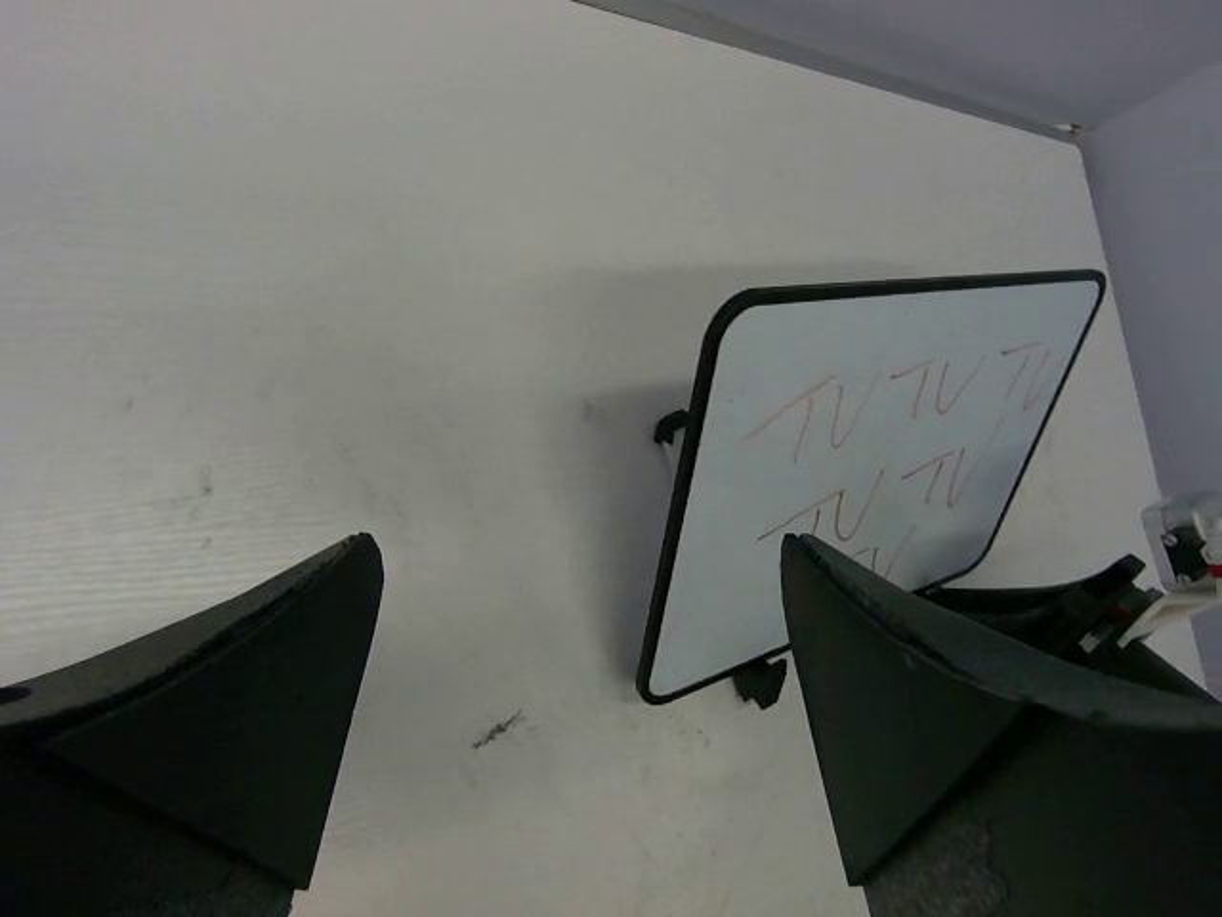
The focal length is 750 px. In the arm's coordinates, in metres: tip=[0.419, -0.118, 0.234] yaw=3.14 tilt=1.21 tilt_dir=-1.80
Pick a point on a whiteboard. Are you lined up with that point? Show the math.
Whiteboard: pixel (860, 476)
Where the gripper would land if it went straight down: (345, 610)
Error right in the picture ≈ 0.224 m
Error up in the picture ≈ 0.070 m
Picture right, in the arm's axes = (cos(yaw), sin(yaw)) = (cos(3.14), sin(3.14)) = (-1.000, 0.002)
Picture up, in the arm's axes = (-sin(yaw), cos(yaw)) = (-0.002, -1.000)
Move = error right · picture right + error up · picture up = 0.224 · (-1.000, 0.002) + 0.070 · (-0.002, -1.000) = (-0.224, -0.070) m
Target = tip + move = (0.419, -0.118) + (-0.224, -0.070) = (0.195, -0.188) m
Distance to move = √((-0.224)² + (-0.070)²) = 0.235 m
Lined up (within 0.02 m)? 0.235 ≥ 0.02, so no
